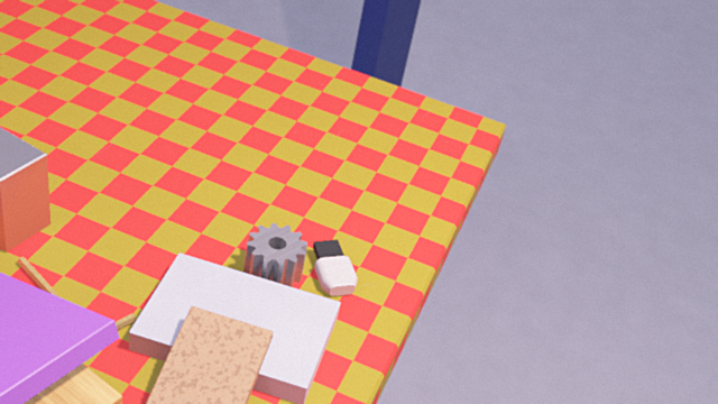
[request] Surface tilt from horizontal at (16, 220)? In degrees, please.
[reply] 90
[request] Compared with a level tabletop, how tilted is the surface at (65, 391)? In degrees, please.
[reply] 0
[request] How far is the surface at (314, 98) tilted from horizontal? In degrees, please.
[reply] 0
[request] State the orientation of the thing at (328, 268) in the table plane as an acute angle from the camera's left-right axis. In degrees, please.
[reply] 73
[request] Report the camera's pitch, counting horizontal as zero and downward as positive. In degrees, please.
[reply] 39
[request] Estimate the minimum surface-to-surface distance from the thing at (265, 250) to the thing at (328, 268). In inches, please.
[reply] 0.3
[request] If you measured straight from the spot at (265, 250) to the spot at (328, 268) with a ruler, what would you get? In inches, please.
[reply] 1.6
